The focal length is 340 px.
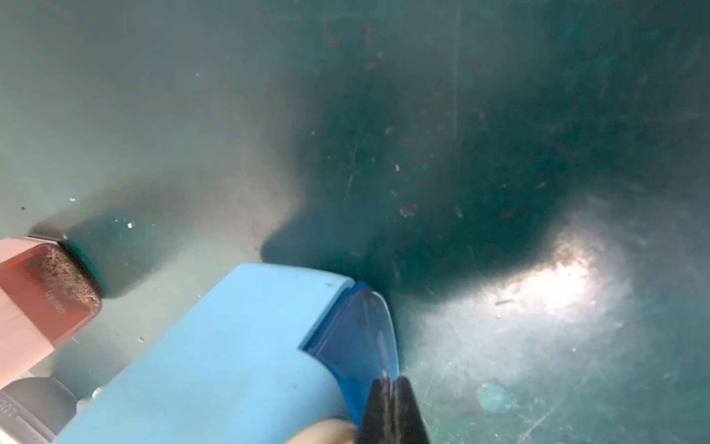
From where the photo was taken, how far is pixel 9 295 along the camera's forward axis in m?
0.200

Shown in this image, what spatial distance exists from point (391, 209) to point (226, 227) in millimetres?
73

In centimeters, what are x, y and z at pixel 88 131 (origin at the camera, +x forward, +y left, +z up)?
(14.8, 11.1, 3.6)

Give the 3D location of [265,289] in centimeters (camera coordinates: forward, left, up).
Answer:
(11.5, 2.9, -2.1)

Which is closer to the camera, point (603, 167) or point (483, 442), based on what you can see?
point (603, 167)

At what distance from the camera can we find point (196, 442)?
0.079m

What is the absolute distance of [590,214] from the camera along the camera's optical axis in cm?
7.1

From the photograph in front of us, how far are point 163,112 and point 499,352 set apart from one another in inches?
5.26

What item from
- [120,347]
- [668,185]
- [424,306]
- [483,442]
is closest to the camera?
[668,185]

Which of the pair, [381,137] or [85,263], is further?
[85,263]

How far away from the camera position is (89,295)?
0.757 ft

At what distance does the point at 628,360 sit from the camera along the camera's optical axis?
84 millimetres

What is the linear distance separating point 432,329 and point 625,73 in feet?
0.272

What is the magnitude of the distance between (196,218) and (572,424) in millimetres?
152

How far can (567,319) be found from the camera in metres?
0.086

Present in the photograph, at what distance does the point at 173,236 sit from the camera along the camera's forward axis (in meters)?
0.158

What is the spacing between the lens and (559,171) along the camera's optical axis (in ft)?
0.229

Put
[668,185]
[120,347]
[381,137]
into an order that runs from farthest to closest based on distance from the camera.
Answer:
[120,347] > [381,137] > [668,185]

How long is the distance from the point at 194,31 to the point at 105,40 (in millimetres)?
42

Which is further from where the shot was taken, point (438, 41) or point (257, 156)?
point (257, 156)

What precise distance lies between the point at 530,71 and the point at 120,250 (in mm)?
211

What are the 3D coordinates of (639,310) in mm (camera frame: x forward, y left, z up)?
(76, -68, -20)

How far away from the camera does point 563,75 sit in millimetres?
61
